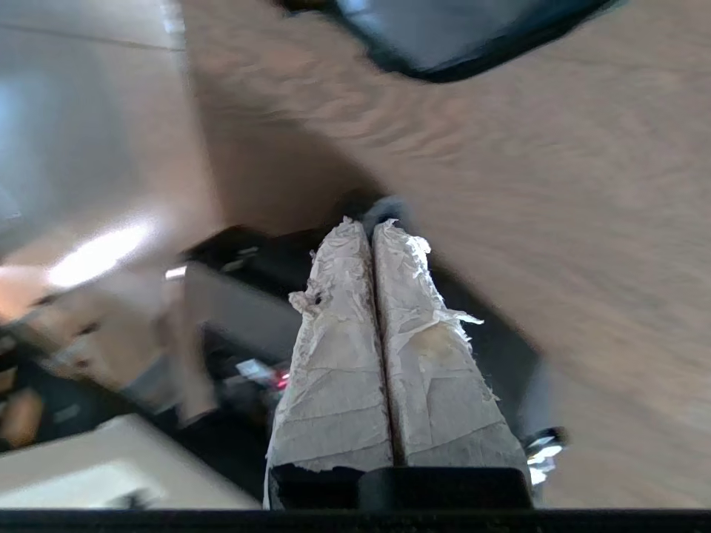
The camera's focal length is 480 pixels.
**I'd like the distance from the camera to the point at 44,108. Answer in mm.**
1002 millimetres

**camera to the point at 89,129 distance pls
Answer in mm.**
945 millimetres

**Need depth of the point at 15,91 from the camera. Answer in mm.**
1033 millimetres

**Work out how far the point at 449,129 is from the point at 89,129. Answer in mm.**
777 millimetres

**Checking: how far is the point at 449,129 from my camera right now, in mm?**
529 millimetres

